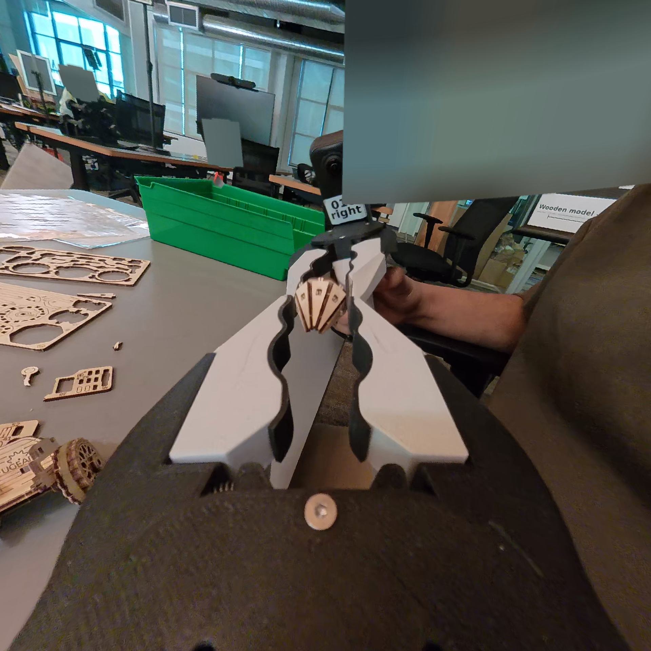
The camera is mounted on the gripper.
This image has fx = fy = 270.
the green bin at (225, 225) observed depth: 450 millimetres
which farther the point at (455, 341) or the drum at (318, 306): the point at (455, 341)
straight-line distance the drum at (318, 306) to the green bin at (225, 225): 370 millimetres
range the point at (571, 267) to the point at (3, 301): 530 millimetres
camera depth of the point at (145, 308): 316 millimetres
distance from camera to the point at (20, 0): 4593 millimetres
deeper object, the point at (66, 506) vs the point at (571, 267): the point at (571, 267)
